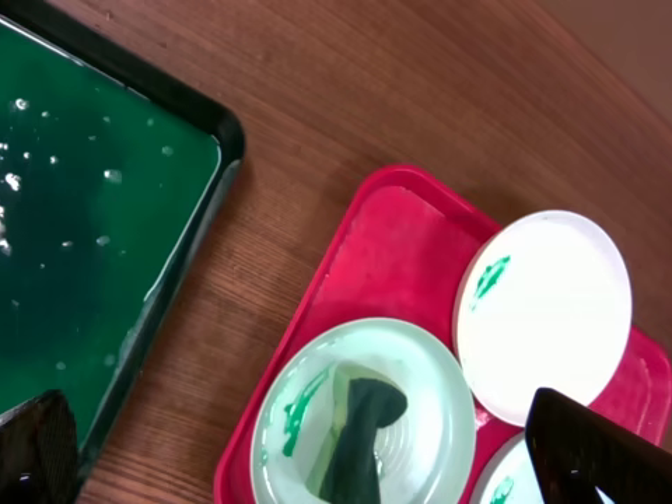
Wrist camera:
Along the viewing direction, how far away is the spot at pixel <294, 105>? Roughly is fine. Spell it out. -> Thirty-four centimetres
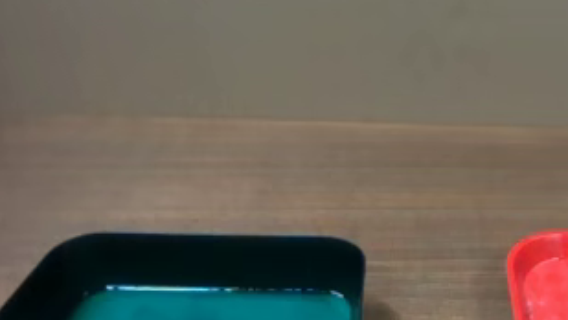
Along the viewing direction, how far away is the spot at pixel <414, 96>? Roughly is fine. Spell it out. -> Sixty centimetres
